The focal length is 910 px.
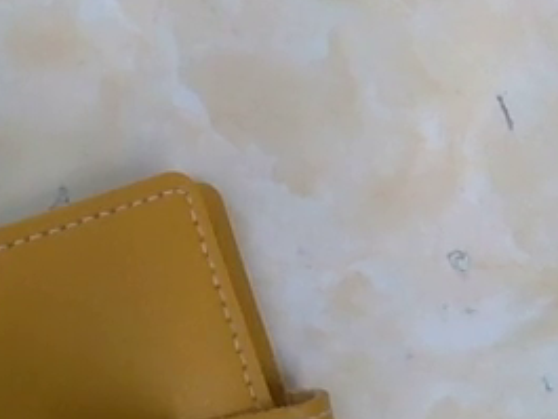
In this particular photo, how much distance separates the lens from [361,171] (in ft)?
0.596

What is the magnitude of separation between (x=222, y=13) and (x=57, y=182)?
4.5 cm

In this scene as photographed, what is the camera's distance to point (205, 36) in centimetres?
17.8

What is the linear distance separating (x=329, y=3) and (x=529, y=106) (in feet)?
0.148

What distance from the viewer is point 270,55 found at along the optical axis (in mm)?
180

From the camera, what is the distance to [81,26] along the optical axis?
6.80 inches

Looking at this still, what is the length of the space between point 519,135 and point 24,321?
0.104 m

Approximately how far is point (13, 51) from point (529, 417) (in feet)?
0.402

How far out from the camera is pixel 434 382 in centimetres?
18.0

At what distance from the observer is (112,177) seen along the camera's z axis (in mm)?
170

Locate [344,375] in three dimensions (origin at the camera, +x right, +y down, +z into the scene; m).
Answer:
(0.012, 0.032, 0.176)

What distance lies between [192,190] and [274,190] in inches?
0.91

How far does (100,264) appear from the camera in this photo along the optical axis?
15.3 centimetres

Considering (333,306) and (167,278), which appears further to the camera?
(333,306)

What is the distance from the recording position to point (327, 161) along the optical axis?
0.180 m

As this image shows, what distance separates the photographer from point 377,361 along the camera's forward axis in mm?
178

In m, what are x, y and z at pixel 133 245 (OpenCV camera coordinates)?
(-0.025, 0.006, 0.155)

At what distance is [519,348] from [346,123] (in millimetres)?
56

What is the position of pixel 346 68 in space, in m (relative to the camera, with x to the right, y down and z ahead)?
(0.012, -0.027, 0.184)
